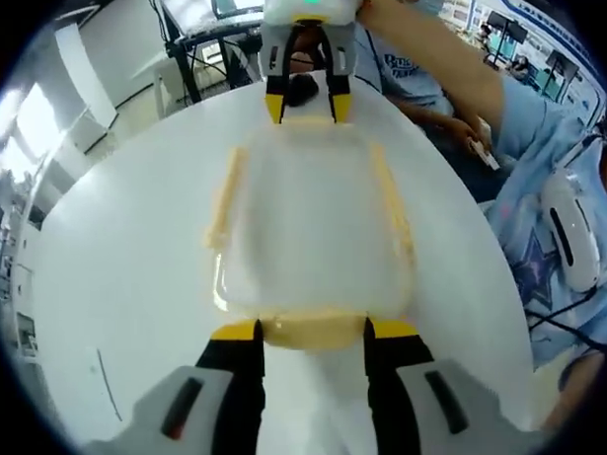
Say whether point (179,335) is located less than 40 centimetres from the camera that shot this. yes
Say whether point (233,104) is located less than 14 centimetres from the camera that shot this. no
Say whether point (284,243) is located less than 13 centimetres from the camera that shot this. no
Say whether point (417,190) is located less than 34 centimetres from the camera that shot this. yes
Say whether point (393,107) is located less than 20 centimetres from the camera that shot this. no
